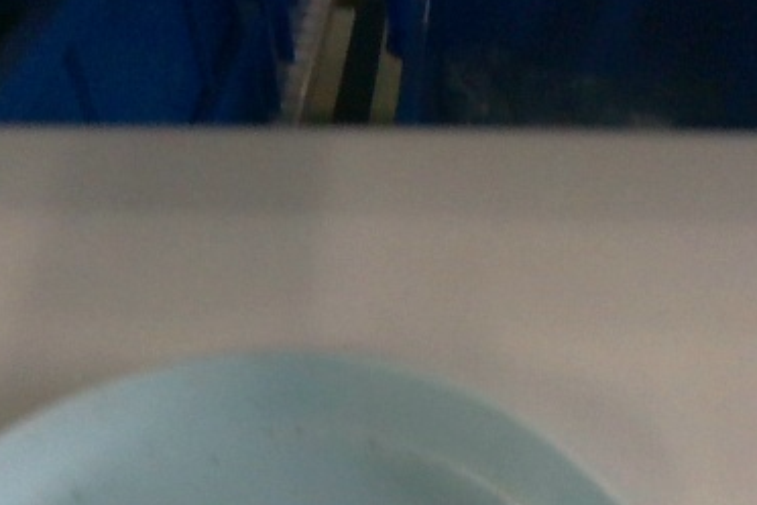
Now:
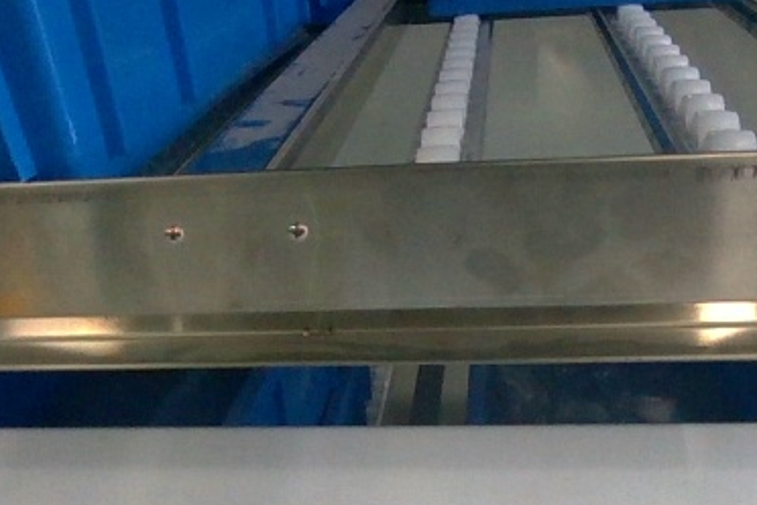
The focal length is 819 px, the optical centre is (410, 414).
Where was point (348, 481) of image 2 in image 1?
[96, 240]
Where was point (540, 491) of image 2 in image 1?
[480, 267]
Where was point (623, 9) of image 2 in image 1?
out of view
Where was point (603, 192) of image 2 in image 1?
out of view
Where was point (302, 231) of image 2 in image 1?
out of view
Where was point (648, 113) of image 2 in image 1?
out of view
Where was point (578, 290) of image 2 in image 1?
out of view
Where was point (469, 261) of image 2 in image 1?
out of view
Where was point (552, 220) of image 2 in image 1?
out of view
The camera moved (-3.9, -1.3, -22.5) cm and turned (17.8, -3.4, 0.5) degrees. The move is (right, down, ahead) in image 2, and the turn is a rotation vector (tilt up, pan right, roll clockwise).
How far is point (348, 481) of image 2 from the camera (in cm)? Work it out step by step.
Same point in image 1: (96, 240)
Lens distortion: small
Without the rotation = (96, 240) rotated by (-17.8, 3.4, -0.5) degrees = (155, 501)
Shift in x = 155 - 348 = -193 px
Pixels from centre = 155 - 410 = -255 px
Depth = (focal length * move right - pixels from centre * move ahead) / shift = (819 * (-3.9) - (-255) * (-22.5)) / (-193) = (-3194.1 - 5737.5) / (-193) = -8931.6 / (-193) = 46.3 cm
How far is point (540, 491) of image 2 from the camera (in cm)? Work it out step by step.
Same point in image 1: (480, 267)
Lens distortion: small
Without the rotation = (480, 267) rotated by (-17.8, 3.4, -0.5) degrees = (529, 523)
Shift in y = 523 - 491 = 32 px
Pixels from centre = 523 - 414 = 109 px
Depth = (focal length * move down - pixels from centre * move ahead) / shift = (819 * (-1.3) - 109 * (-22.5)) / 32 = (-1064.7 - (-2452.5)) / 32 = 1387.8 / 32 = 43.4 cm
